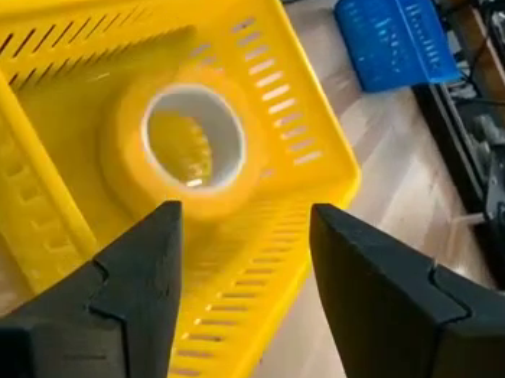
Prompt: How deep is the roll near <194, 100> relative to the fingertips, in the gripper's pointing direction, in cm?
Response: 9.4cm

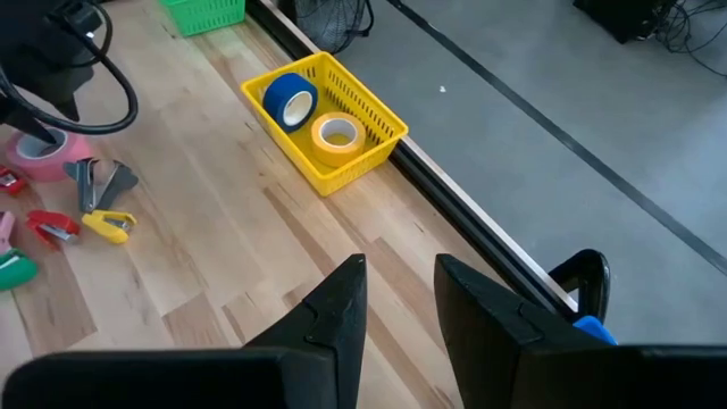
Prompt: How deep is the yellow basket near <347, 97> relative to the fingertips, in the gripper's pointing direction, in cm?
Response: 35.2cm

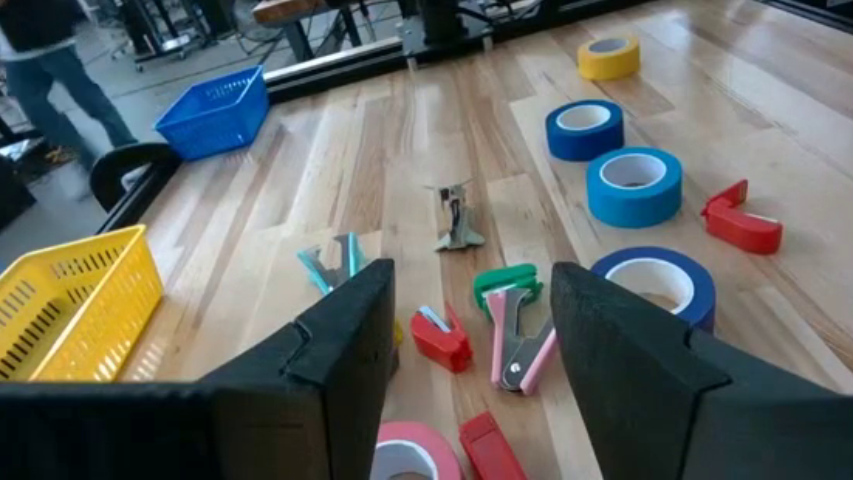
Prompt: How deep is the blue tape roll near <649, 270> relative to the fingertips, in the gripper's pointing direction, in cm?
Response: 14.3cm

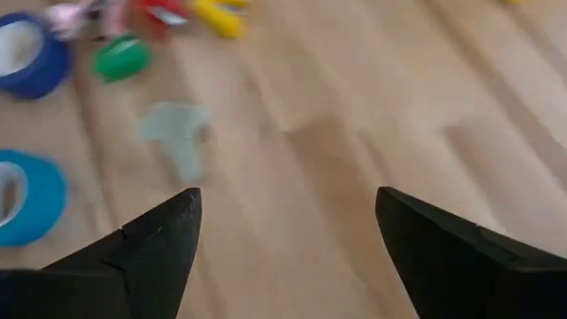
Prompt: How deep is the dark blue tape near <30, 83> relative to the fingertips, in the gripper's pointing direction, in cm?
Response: 13.0cm

